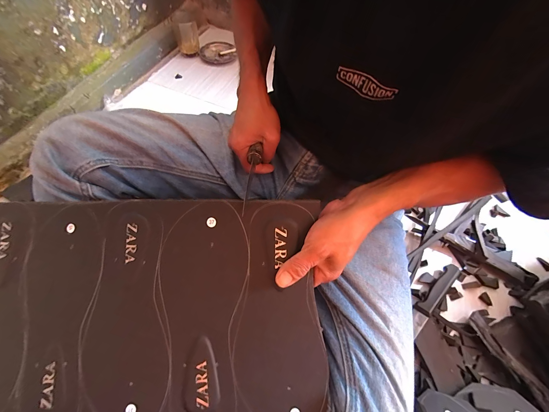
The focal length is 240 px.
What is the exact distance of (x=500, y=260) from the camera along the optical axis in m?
0.493

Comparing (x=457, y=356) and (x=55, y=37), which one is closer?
(x=457, y=356)

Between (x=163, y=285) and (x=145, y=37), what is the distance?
76.5cm

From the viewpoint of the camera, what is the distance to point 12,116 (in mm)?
507

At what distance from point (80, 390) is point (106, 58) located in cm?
73.7

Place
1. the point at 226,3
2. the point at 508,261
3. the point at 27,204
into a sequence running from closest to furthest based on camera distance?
1. the point at 27,204
2. the point at 508,261
3. the point at 226,3

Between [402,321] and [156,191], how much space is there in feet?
1.280

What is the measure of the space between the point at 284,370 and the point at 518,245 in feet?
1.893

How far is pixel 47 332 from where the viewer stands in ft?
0.938

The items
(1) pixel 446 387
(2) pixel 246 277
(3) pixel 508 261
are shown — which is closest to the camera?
(2) pixel 246 277

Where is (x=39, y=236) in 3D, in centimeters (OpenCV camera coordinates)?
(-28.9, 3.8, 30.1)

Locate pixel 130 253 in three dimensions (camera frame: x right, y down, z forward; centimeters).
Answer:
(-16.7, 5.5, 28.3)

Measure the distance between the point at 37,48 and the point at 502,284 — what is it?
1.042 m

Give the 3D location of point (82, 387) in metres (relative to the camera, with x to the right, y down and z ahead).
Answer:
(-0.211, 0.200, 0.269)

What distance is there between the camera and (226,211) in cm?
27.3

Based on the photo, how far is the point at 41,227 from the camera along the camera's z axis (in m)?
0.301

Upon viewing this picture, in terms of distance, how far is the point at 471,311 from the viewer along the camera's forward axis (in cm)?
43.7

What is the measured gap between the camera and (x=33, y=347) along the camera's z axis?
285mm

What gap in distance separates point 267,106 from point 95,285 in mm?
305

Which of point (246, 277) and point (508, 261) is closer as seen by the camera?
point (246, 277)

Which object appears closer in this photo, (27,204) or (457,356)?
(27,204)

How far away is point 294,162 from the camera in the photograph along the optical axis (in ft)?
1.239

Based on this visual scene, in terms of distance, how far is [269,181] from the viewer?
392 mm
